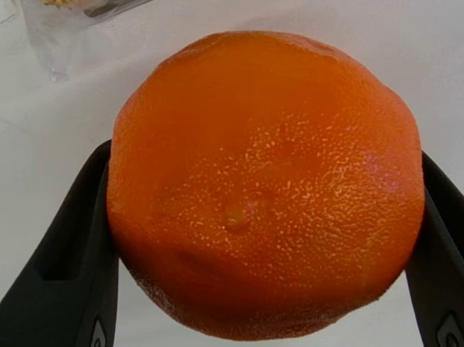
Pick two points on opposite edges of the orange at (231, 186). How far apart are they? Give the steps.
Real size ~ 6.4 cm
Opposite edges: (107, 186), (423, 186)
Apparent size = 423 - 107 = 316 px
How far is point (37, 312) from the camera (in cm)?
6.9
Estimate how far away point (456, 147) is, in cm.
15.4
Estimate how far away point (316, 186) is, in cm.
7.1
